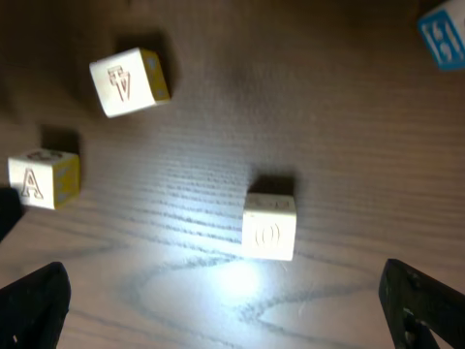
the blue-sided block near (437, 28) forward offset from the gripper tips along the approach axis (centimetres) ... 10
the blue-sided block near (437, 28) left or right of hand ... right
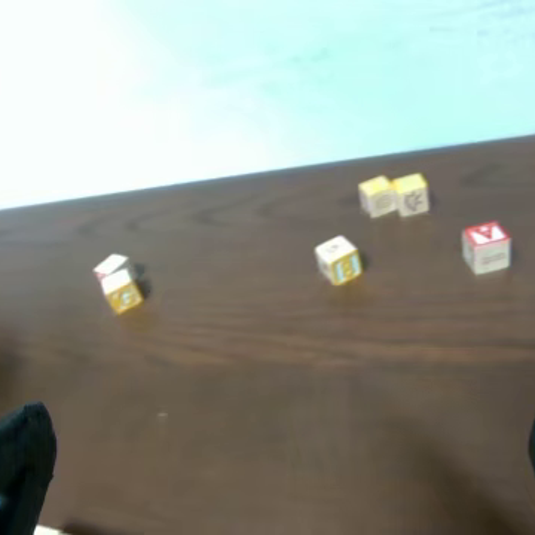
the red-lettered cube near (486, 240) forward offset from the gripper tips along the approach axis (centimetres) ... 29
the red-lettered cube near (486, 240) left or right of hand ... right
